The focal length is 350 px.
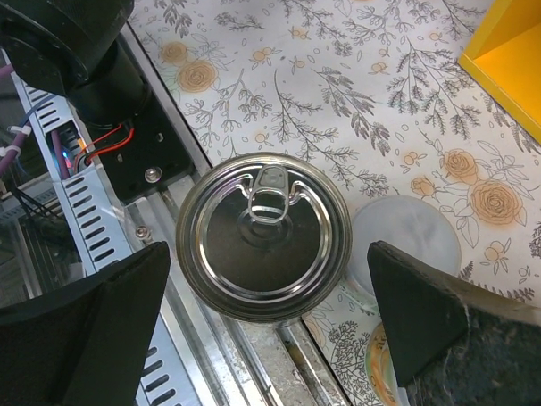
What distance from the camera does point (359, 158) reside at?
301mm

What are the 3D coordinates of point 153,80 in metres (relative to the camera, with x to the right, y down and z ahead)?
(-0.116, -0.121, 0.345)

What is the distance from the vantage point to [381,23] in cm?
35.2

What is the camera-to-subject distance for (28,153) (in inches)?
13.98

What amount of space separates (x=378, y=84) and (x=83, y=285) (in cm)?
30.6

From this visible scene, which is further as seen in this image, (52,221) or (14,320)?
(52,221)

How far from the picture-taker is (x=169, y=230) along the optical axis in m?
0.289

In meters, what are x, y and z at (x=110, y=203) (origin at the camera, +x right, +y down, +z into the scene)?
(-0.138, 0.001, 0.301)

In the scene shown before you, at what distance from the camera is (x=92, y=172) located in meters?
0.313

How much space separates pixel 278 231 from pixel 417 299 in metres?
0.084

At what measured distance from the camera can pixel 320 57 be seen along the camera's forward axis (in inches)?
13.44

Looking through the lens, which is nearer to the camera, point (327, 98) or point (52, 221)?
point (327, 98)

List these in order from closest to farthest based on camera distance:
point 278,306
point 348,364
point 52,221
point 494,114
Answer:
point 278,306 → point 348,364 → point 494,114 → point 52,221

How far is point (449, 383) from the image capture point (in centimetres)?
8.1

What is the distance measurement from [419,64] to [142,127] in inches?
10.45

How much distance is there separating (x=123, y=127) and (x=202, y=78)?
89 mm

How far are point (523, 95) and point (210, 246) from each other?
11.84 inches

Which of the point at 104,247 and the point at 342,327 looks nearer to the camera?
the point at 342,327

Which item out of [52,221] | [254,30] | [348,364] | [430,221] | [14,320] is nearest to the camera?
[14,320]

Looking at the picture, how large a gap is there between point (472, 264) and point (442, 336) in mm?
211

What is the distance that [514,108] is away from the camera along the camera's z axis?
29.7cm

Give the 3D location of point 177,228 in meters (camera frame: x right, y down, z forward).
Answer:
(-0.046, 0.013, 0.172)

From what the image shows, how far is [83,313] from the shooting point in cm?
8.3
